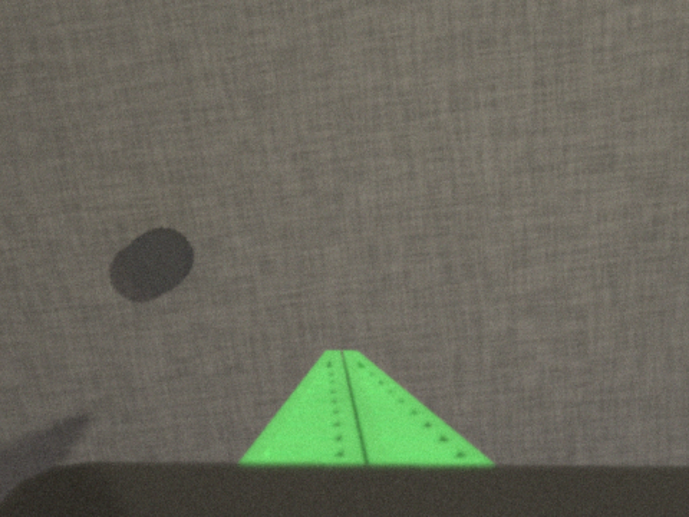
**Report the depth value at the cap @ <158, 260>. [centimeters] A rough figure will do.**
The cap @ <158, 260> sits about 31 centimeters away.

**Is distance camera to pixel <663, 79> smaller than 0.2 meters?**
no

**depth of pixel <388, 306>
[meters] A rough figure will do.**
The depth is 0.35 meters.

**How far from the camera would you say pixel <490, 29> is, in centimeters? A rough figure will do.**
Depth: 32 centimeters.

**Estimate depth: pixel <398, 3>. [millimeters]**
Roughly 309 millimeters.

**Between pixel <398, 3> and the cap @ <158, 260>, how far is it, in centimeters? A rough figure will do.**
Looks like 23 centimeters.

